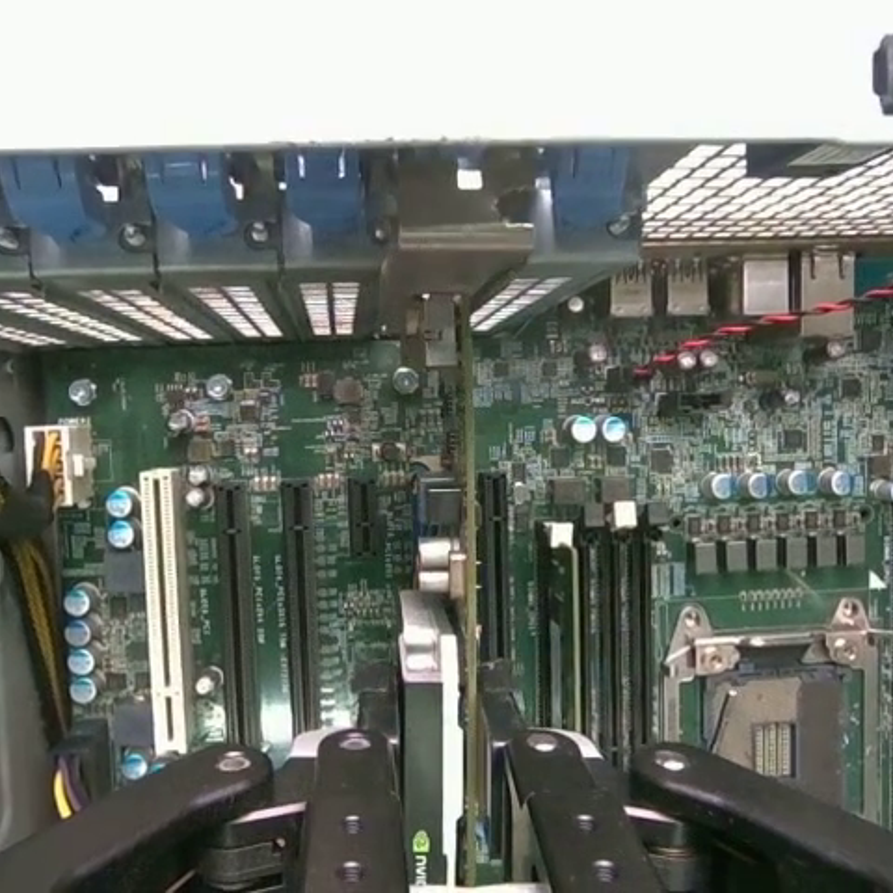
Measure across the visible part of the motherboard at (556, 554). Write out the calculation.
Actual size ≈ 27.4 cm
Edges: (62, 560), (892, 551)
Size in pixels = √((892 - 62)² + (560 - 551)²) = 830 px
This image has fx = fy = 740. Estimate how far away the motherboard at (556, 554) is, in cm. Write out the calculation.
Distance = focal length · actual size / size in pixels = 740 · 27.4 / 830 = 24.4 cm
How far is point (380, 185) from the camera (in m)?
0.122
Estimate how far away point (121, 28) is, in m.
0.078
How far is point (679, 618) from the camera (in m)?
0.242
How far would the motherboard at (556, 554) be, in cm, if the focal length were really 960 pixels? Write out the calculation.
Distance = focal length · actual size / size in pixels = 960 · 27.4 / 830 = 31.7 cm
